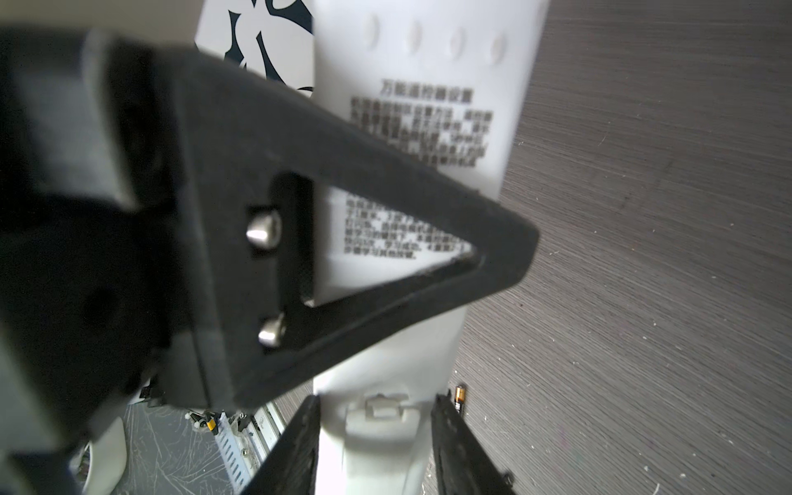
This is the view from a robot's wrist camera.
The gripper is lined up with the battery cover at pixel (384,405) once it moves 0.1 in right and 0.4 in up.
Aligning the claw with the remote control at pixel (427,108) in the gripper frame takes 0.4 in right and 3.4 in up.
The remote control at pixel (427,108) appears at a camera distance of 2.3 in.
